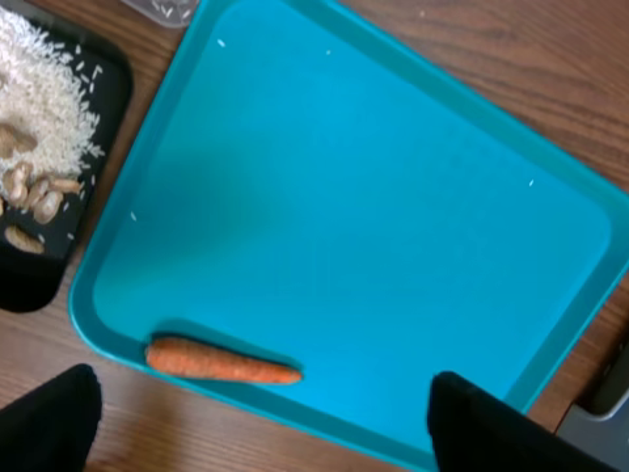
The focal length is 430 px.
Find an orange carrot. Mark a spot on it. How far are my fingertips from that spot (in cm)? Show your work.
Where the fingertips would meet: pixel (261, 387), depth ≈ 9.5 cm
Orange carrot: pixel (181, 358), depth ≈ 32.5 cm
Ahead = object depth − fingertip depth = 32.5 − 9.5 = 23.0 cm
Right of the fingertips ≈ -6.3 cm
Down from the fingertips ≈ 5.9 cm
Distance = √(ahead² + right² + down²) = √(23.0² + (-6.3)² + 5.9²) = 24.6 cm
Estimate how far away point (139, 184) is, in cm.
30.8
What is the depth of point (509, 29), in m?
0.316
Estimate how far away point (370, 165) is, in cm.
32.9
